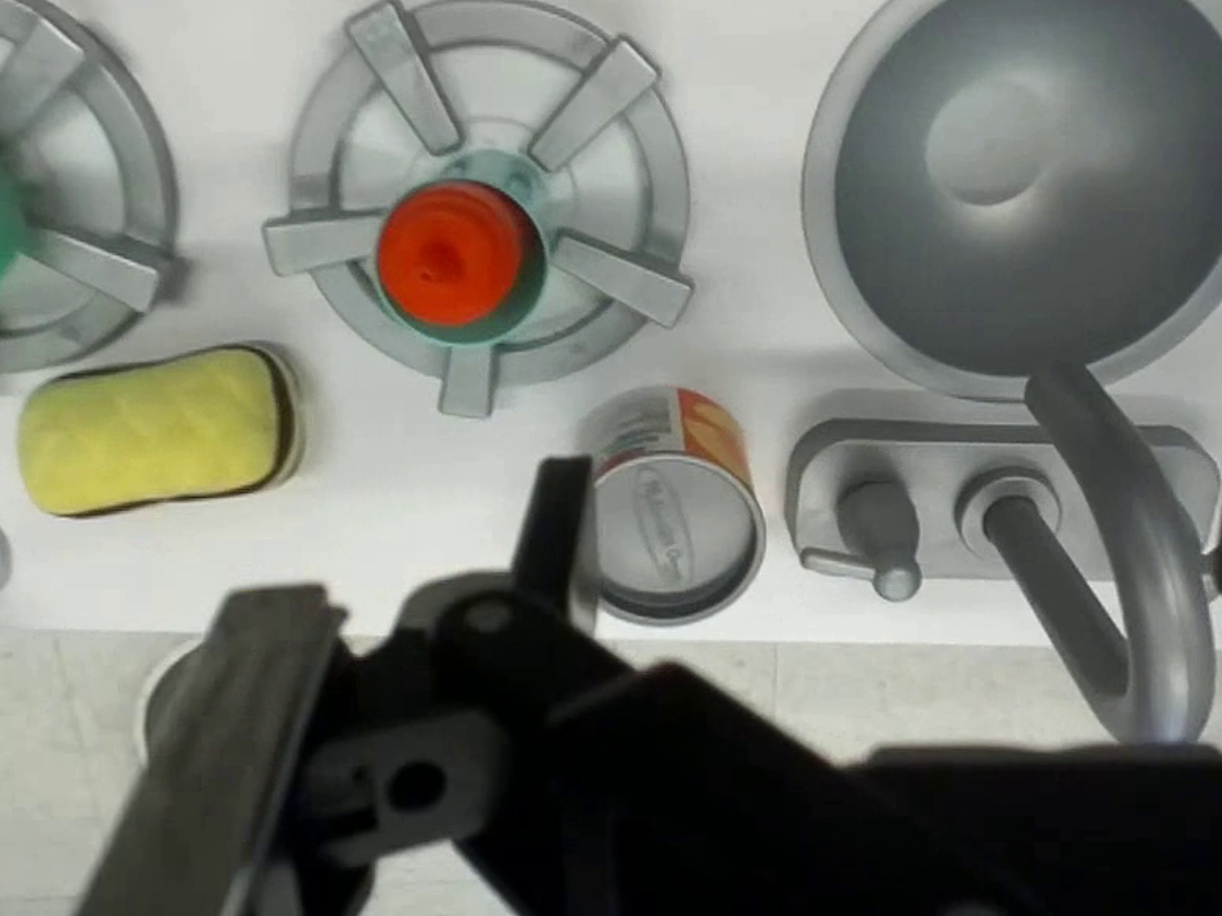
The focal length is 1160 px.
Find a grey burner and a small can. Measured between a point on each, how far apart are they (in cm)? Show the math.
Grey burner: pixel (472, 73), depth ≈ 40.0 cm
Small can: pixel (681, 538), depth ≈ 39.0 cm
Gap in the image plane ≈ 17.6 cm
Depth gap = 40.0 - 39.0 = 1.0 cm
Total distance = √(gap in the image plane² + depth gap²) = √(17.6² + 1.0²) = 17.6 cm
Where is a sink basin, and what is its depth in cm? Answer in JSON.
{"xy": [1046, 128], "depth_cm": 41.8}
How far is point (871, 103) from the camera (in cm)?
40.9
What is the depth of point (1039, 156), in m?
0.421
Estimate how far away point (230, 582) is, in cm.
46.9
